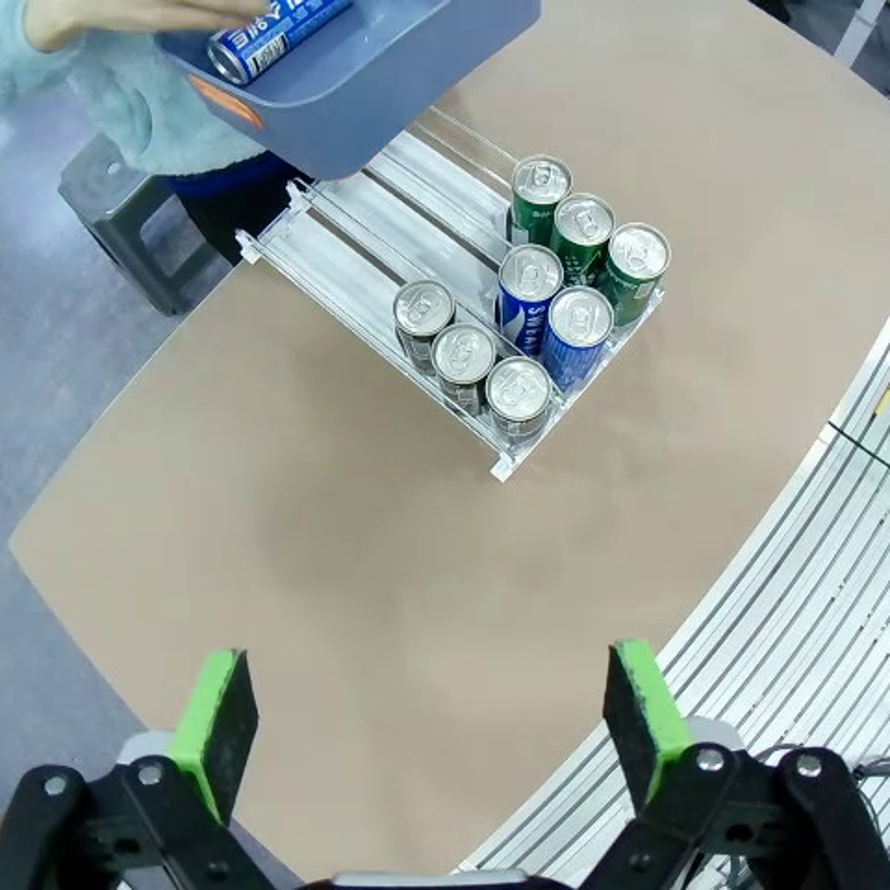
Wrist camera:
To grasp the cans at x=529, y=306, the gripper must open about 4 centimetres.
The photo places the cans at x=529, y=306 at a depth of 52 centimetres.
